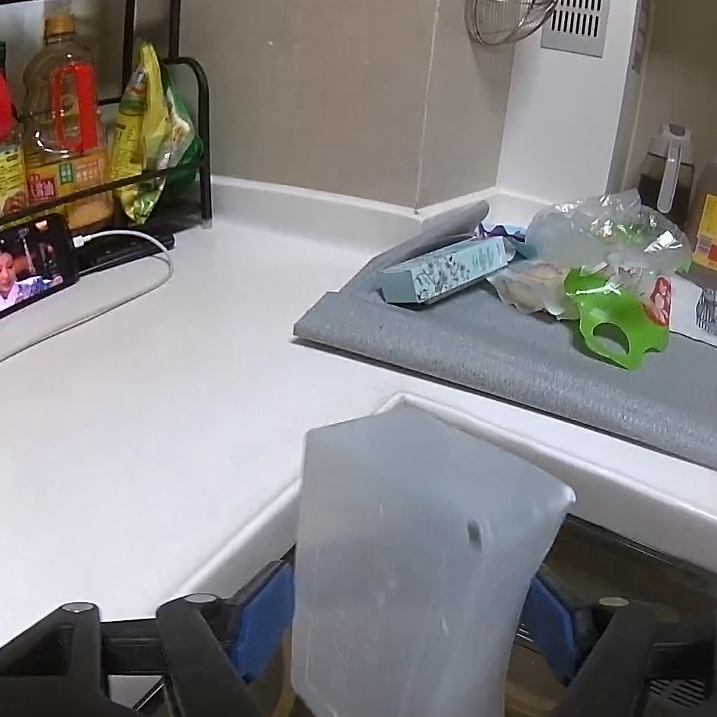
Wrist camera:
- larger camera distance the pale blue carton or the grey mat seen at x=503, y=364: pale blue carton
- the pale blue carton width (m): 0.041
